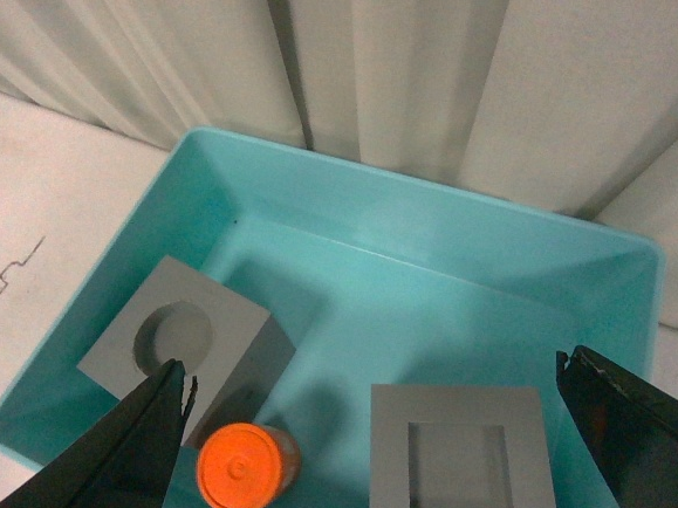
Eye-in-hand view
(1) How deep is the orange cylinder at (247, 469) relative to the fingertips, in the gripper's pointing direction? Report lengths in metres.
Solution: 0.081 metres
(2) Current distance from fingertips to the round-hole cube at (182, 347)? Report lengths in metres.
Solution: 0.218 metres
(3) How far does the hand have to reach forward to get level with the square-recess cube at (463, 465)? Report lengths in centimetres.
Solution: 8.1 centimetres
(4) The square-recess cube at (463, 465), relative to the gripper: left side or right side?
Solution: right
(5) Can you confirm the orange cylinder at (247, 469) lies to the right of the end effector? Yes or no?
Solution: no
